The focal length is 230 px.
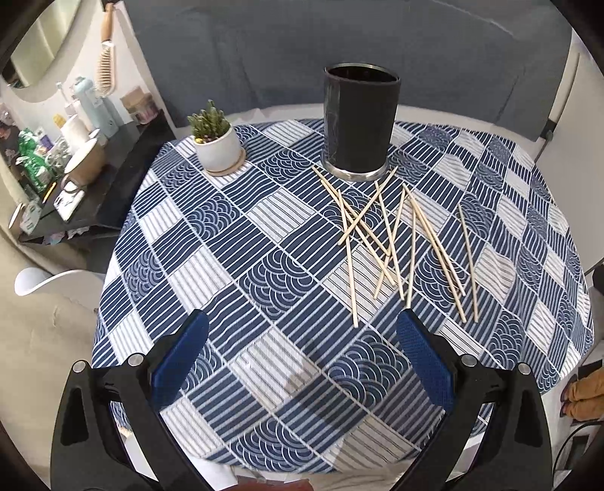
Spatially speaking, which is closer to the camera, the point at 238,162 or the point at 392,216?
the point at 392,216

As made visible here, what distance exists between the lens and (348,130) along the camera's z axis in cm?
28.2

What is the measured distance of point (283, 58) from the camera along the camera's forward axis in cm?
37.5

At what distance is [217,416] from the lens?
202 mm

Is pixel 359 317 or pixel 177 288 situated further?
pixel 177 288

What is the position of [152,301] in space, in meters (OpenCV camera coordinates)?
(-0.212, 0.079, 0.276)

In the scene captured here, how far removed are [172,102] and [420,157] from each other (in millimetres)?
593

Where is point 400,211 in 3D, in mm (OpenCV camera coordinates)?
(145, -51, 315)

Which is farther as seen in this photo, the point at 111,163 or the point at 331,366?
the point at 111,163

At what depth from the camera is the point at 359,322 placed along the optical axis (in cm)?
24.9

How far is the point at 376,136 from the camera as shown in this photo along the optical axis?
28.5 cm

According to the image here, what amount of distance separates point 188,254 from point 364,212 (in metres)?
0.26

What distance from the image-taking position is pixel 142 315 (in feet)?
0.87

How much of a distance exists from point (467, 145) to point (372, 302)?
17.67 inches

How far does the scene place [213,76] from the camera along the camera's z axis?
1.309ft

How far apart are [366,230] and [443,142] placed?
0.32 meters

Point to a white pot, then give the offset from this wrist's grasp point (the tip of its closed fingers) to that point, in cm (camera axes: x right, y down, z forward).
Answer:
(218,143), offset (-13.0, -19.7, 19.6)

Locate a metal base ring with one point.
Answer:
(356, 175)

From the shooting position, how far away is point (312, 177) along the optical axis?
0.36 meters
